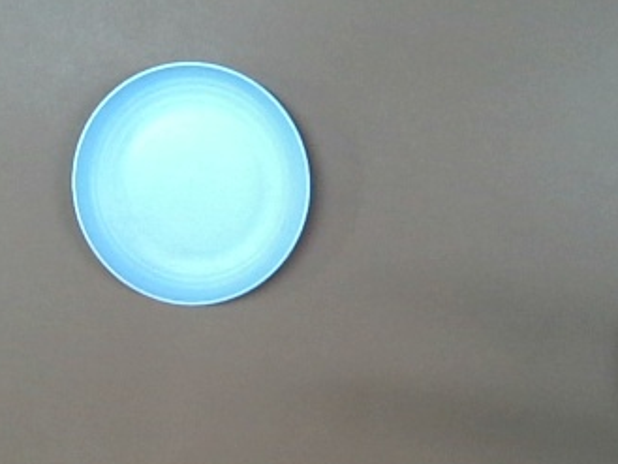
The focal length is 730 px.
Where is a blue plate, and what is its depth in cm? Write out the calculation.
Location: (190, 171)
Edges: (191, 62), (191, 303)
Size in the image = 303 - 62 = 241 px
Actual size: about 19.9 cm
Depth = focal length * actual size / size in the image = 730 * 19.9 / 241 = 60.3 cm
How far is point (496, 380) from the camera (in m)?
0.65
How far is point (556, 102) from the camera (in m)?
0.59
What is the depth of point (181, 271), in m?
0.64
